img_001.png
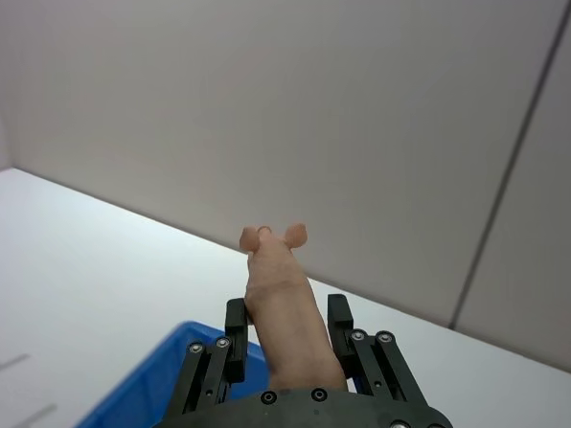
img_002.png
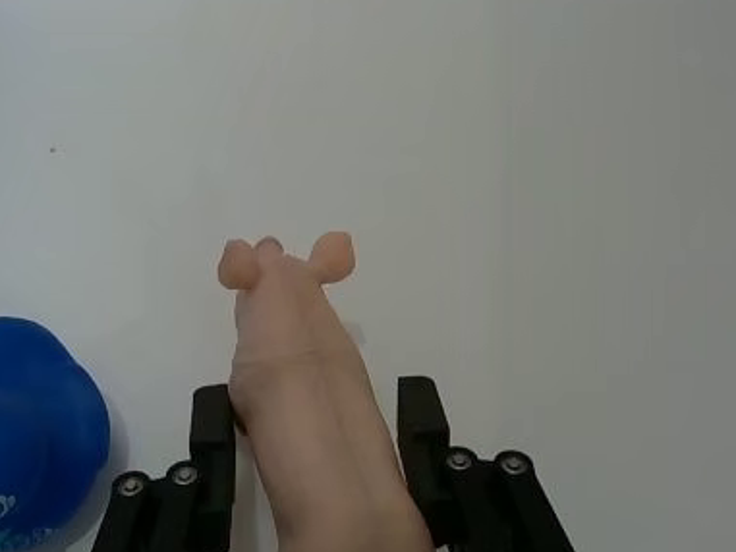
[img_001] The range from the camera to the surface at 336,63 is 43.3 centimetres.
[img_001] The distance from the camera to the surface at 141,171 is 64.8 centimetres.
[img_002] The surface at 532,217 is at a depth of 23.9 centimetres.
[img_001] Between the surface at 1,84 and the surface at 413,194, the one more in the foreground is the surface at 413,194.
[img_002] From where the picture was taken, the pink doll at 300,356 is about 16.3 centimetres away.
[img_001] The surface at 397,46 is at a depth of 39.9 centimetres.
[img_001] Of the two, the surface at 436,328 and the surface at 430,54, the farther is the surface at 436,328.
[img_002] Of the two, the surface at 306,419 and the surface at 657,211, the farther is the surface at 657,211.
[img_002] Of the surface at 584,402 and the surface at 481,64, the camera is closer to the surface at 584,402.
